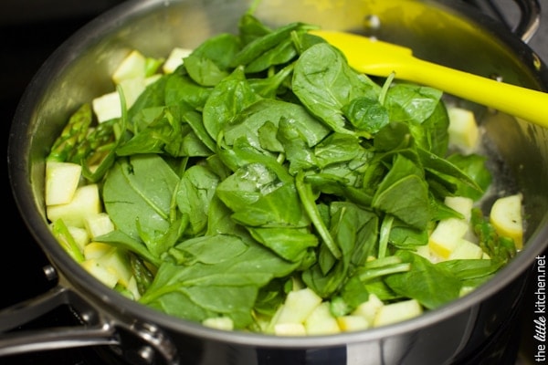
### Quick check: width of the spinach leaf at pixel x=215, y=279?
about 4.4 centimeters

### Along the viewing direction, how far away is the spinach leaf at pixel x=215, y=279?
about 50.8 centimeters

